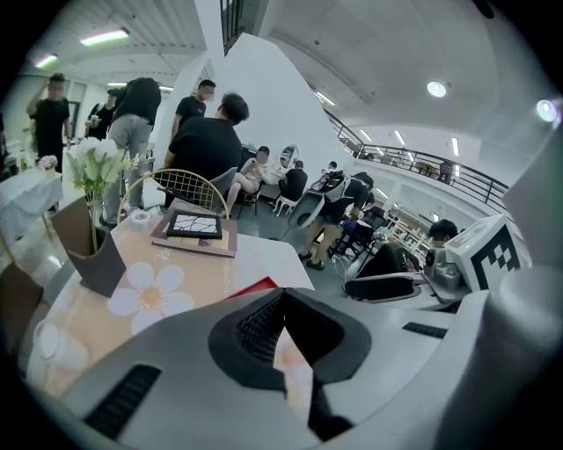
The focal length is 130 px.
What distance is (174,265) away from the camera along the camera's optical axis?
255 mm

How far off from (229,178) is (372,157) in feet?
18.465

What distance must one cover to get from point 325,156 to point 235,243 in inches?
146.01

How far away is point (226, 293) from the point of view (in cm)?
26.2

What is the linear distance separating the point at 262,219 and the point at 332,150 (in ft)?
9.123

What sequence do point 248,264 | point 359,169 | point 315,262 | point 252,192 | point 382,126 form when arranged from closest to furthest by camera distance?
point 248,264 → point 315,262 → point 252,192 → point 382,126 → point 359,169

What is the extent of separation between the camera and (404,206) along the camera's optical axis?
3.373 meters

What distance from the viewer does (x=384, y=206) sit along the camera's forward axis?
12.028ft

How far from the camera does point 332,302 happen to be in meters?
0.076

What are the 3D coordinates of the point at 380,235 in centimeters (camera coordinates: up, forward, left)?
(-34.3, 345.8, -295.1)

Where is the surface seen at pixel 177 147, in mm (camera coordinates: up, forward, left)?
(458, 593, 619)

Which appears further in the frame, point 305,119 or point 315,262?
point 305,119

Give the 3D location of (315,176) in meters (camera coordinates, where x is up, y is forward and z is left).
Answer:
(1.342, 3.483, -0.910)

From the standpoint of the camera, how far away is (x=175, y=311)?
0.178 meters

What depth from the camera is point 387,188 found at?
366.7 centimetres

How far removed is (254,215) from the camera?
2.267m

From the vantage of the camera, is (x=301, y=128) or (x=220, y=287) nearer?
(x=220, y=287)

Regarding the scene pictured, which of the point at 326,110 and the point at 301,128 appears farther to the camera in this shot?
the point at 326,110

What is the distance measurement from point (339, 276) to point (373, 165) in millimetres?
4548

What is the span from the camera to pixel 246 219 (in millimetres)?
2042

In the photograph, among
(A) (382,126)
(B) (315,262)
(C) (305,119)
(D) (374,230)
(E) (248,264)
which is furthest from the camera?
(A) (382,126)

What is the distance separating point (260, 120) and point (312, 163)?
5.456 ft

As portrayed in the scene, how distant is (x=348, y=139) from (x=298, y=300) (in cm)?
594.1
